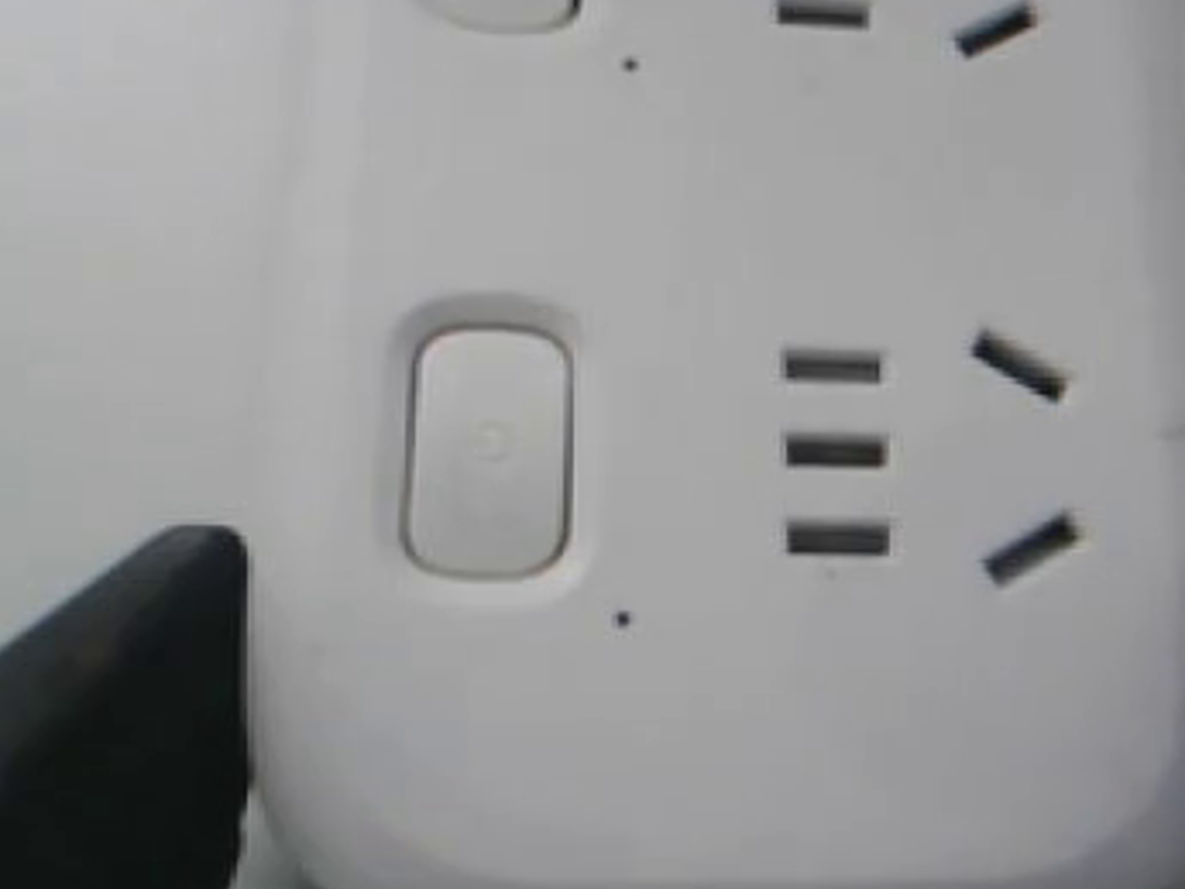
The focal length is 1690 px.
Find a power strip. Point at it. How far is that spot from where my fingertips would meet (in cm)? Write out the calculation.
Where the fingertips would meet: at (759, 709), depth ≈ 12.0 cm
Power strip: at (747, 550), depth ≈ 11.8 cm
Forward = object depth - fingertip depth = 11.8 - 12.0 = -0.2 cm
Right of the fingertips ≈ -0.1 cm
Down from the fingertips ≈ -1.1 cm
Straight-line distance = sqrt(forward^2 + right^2 + down^2) = sqrt((-0.2)^2 + (-0.1)^2 + (-1.1)^2) = 1.1 cm
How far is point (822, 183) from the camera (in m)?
0.128
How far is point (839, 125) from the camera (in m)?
0.130
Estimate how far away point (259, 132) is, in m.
0.154
